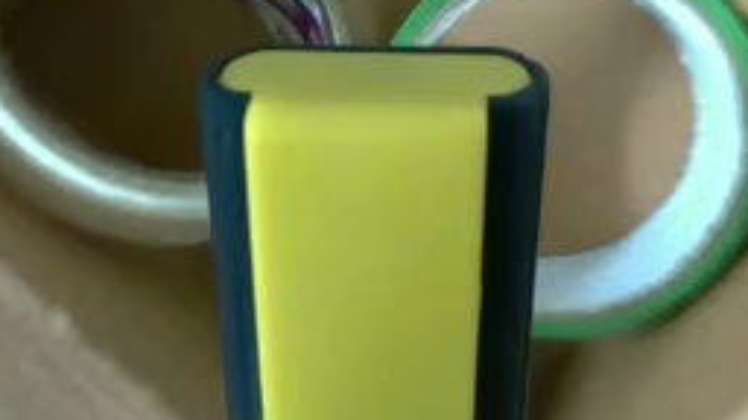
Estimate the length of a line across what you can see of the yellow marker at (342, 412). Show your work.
Physical size ≈ 2.2 cm
Opposite edges: (232, 412), (521, 412)
Size in the image = 521 − 232 = 289 px
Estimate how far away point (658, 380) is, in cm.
20.7
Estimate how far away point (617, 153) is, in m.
0.258
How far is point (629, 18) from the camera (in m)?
0.249
